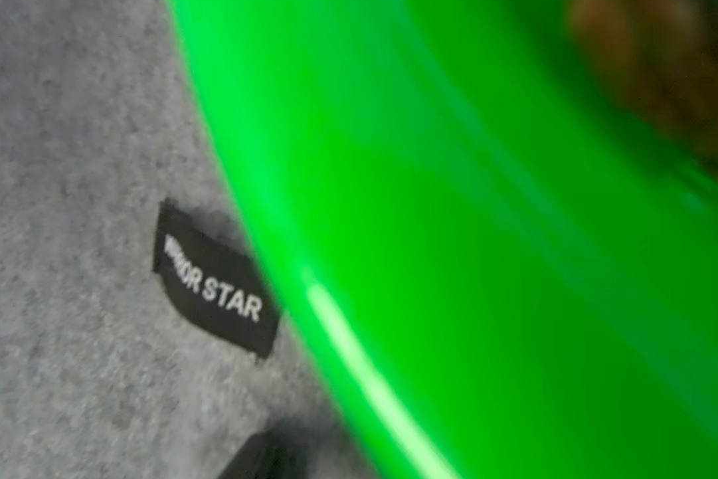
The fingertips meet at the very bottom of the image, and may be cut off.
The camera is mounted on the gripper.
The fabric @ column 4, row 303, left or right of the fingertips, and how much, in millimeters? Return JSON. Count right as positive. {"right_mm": -115}
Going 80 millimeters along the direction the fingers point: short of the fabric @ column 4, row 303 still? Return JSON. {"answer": false}
